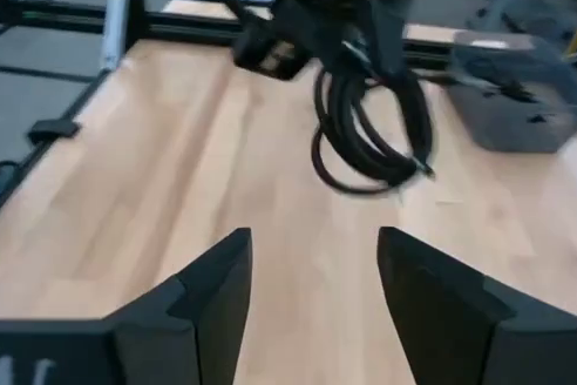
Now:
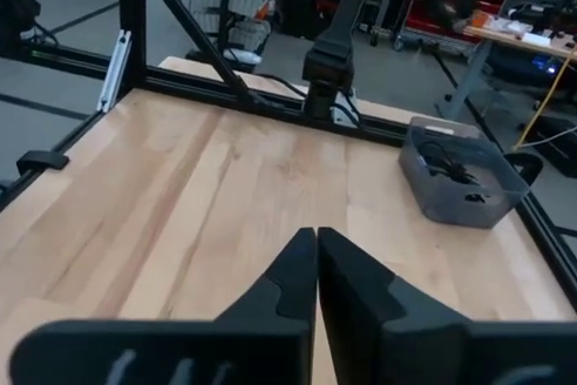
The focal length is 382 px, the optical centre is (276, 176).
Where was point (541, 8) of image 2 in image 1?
out of view
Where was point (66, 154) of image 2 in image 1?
[75, 120]
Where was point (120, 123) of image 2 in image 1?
[129, 80]
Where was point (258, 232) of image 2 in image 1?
[293, 183]
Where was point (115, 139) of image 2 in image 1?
[126, 98]
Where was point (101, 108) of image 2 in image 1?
[106, 66]
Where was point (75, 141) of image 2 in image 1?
[84, 105]
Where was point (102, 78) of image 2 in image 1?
[103, 31]
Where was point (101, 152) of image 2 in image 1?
[113, 113]
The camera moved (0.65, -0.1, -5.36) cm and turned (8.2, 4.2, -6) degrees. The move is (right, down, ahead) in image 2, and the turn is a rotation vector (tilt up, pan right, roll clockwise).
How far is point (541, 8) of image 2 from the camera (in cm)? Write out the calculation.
In image 1: out of view, so can't triangulate
Depth by eye ≈ 220.6 cm
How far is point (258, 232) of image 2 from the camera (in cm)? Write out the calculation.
In image 1: (293, 183)
Lens distortion: small
With the camera's turn undone = (293, 183) rotated by (-8.2, -4.2, 6) degrees = (261, 238)
Disparity in y = 238 - 232 = 6 px, too small to triangulate
Depth by eye ≈ 48.2 cm
